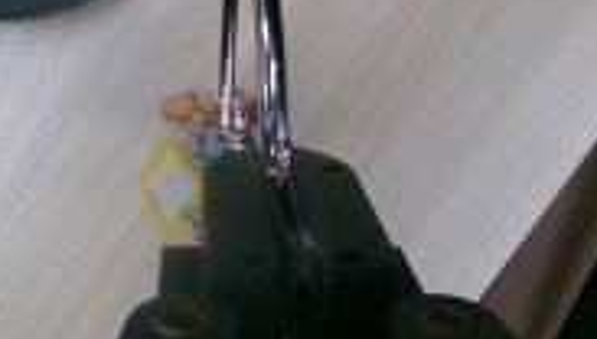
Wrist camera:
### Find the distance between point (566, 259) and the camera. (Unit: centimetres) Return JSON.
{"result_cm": 38.9}

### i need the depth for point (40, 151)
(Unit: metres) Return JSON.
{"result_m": 0.283}

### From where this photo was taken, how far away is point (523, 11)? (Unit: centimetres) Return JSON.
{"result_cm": 30.9}

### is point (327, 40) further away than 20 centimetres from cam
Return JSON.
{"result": true}

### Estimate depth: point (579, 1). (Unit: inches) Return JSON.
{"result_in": 12.3}

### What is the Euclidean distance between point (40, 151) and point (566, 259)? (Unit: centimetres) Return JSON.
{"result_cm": 27.2}

